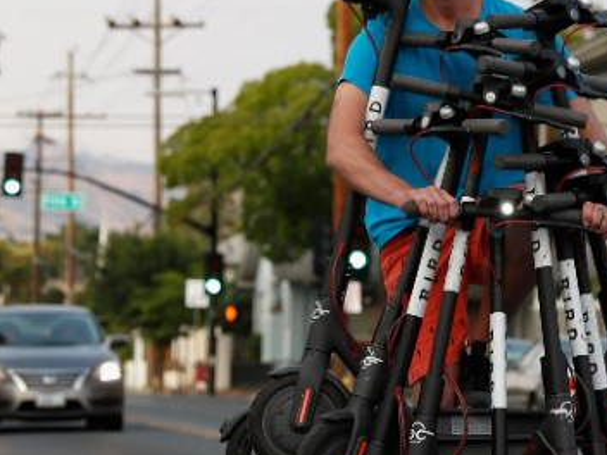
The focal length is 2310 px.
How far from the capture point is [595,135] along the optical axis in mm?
6281

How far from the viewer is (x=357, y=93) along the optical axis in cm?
625

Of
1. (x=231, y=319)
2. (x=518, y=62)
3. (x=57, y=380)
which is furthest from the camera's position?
(x=231, y=319)

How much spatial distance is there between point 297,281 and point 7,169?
1263 inches

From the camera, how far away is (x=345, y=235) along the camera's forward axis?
611 centimetres

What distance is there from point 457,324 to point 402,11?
85cm

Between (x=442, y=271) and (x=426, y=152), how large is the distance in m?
0.47

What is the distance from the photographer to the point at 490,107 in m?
5.89

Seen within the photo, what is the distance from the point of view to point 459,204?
584cm

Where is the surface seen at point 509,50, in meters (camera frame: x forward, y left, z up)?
(5.90, -0.53, 0.45)

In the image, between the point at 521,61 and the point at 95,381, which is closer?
the point at 521,61

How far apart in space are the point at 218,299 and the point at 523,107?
166 ft

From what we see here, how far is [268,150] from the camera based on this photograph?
64029mm

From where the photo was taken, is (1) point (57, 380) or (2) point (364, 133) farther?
(1) point (57, 380)

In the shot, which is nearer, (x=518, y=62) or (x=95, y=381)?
(x=518, y=62)

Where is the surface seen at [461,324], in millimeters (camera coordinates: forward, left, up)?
(6114, -418, -258)

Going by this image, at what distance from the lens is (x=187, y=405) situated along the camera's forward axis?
4737cm

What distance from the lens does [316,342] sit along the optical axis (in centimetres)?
614

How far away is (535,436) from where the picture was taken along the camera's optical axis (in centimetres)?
588

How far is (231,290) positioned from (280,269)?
1.80 meters

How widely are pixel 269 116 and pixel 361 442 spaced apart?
205 feet

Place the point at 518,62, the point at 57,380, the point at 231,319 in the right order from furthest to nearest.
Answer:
the point at 231,319
the point at 57,380
the point at 518,62

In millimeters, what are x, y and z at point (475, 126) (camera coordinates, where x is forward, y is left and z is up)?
(5770, -428, 252)
